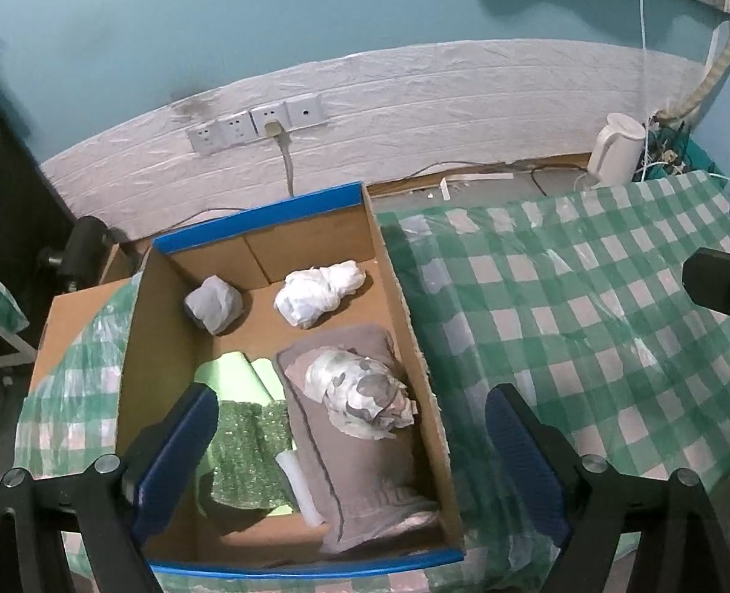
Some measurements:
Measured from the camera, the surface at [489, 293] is 36.4 cm away.
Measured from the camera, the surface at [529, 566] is 21.0 cm away.
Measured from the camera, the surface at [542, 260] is 38.9 cm away.
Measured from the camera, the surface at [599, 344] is 32.9 cm away.
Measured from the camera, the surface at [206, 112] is 74.2 cm away.
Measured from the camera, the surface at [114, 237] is 98.0 cm away.
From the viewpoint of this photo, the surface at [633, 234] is 39.9 cm away.
